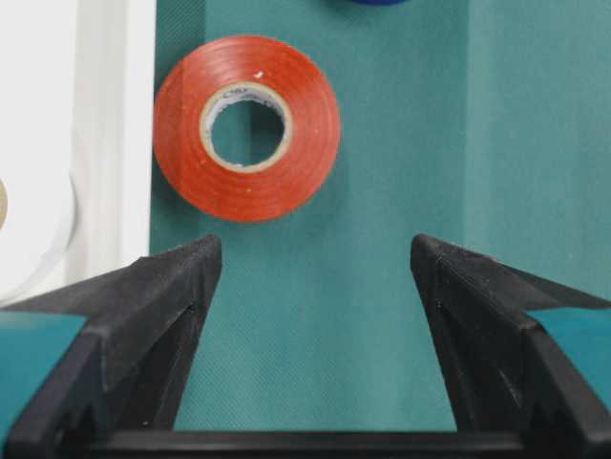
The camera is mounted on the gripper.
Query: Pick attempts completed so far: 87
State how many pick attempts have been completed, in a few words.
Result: 87 pick attempts
Query: Tell me the distance between the camera and pixel [207, 46]. Reply in plain English.
Result: The image puts pixel [207, 46] at a depth of 9.5 inches.
Query: Which is nearest the camera out of pixel [192, 307] and the red-orange roll near [246, 125]? Reply in plain English.
Result: Comparing pixel [192, 307] and the red-orange roll near [246, 125], the smaller distance from the camera belongs to pixel [192, 307].
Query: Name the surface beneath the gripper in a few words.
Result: A flat green surface
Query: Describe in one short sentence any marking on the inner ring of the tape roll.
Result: The pale inner ring has small dark printed lettering on it.
Query: Camera-to-pixel [275, 214] range? Reply in plain English.
Result: Looking through the camera, pixel [275, 214] is about 9.4 inches away.
Query: Tell me the distance from the viewpoint to pixel [392, 29]. Reply in plain English.
Result: The depth of pixel [392, 29] is 10.4 inches.
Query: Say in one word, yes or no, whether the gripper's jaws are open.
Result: Yes
